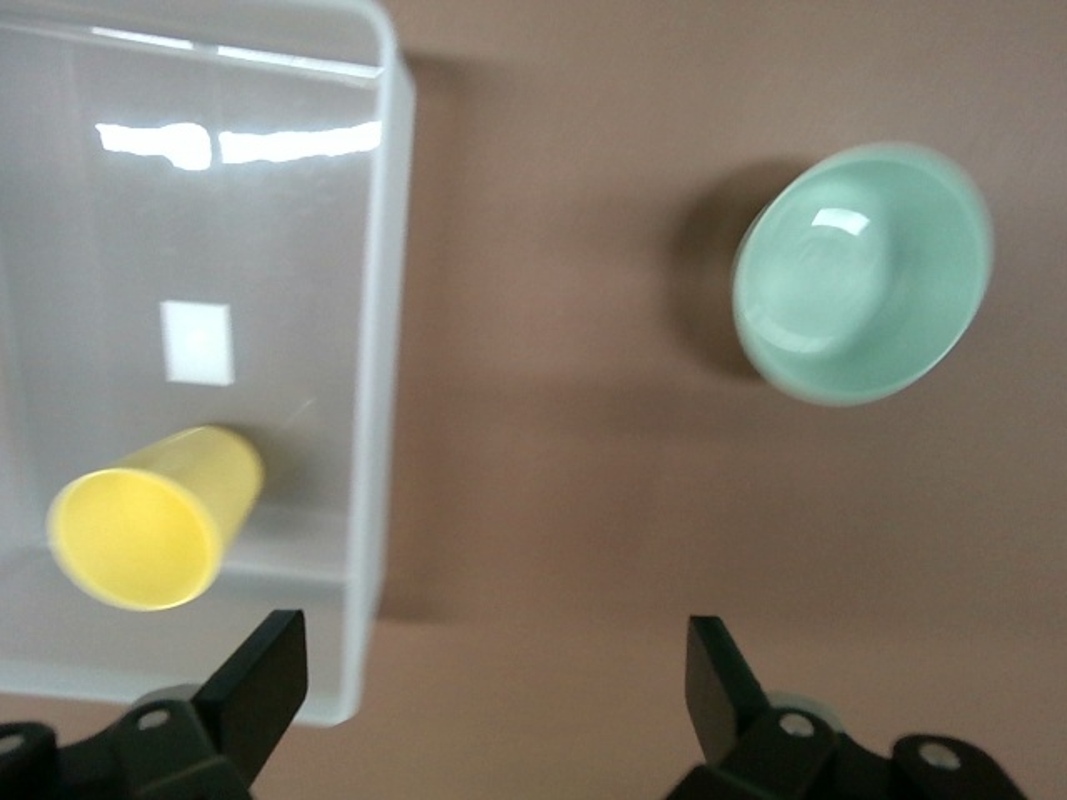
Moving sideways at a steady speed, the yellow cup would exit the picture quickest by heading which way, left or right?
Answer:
left
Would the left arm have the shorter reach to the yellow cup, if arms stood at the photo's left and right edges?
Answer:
yes
